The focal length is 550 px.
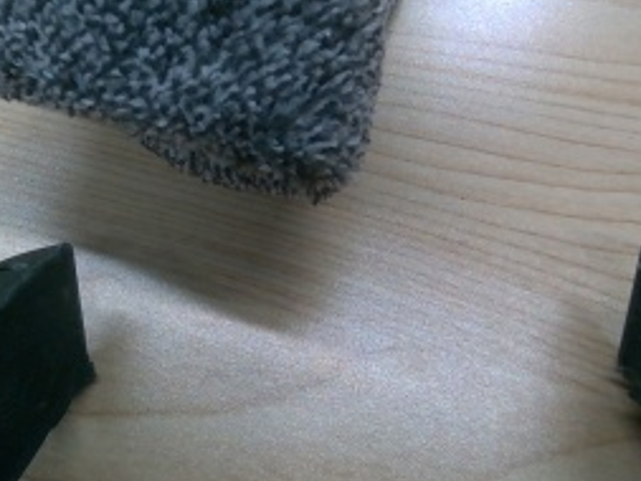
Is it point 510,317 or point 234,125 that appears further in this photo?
point 510,317

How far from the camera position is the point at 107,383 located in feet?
0.310

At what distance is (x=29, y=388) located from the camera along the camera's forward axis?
0.070 metres

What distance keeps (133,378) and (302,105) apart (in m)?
0.058

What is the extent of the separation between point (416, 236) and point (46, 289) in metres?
0.066

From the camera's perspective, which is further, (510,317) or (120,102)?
(510,317)

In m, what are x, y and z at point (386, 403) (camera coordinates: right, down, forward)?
(0.011, 0.028, 0.095)

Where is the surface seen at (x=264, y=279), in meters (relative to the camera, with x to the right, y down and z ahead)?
(-0.011, 0.007, 0.104)

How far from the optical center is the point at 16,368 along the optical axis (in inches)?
2.66

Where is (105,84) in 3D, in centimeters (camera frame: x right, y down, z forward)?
(-2.8, -2.0, 6.9)

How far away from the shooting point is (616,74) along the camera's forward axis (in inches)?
5.00

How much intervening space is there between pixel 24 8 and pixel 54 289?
3.7 centimetres

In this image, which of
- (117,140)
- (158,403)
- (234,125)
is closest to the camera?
(234,125)

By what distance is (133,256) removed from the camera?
0.344 ft

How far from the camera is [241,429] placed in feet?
0.303

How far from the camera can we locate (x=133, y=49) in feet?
0.220

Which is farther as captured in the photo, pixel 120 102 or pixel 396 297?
pixel 396 297

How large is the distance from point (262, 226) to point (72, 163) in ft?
0.141

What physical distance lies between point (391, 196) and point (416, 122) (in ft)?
0.064

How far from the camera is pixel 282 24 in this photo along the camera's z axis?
0.066 meters

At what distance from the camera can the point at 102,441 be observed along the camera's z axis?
0.298ft

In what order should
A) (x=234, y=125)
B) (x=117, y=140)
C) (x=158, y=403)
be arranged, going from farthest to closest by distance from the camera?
(x=117, y=140) > (x=158, y=403) > (x=234, y=125)

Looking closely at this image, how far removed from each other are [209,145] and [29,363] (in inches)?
1.43
